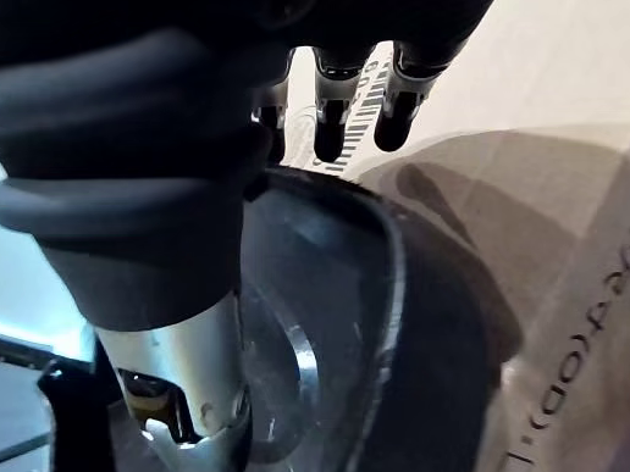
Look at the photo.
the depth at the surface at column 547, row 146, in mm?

Approx. 124 mm.

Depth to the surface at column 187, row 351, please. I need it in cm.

Approx. 6.8 cm.

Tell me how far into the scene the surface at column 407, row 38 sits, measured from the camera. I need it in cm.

Approx. 8.4 cm.

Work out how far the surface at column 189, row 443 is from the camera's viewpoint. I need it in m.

Approx. 0.076 m.

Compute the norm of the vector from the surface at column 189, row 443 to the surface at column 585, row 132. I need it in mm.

Approx. 136 mm.

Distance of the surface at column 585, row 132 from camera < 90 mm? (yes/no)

No.

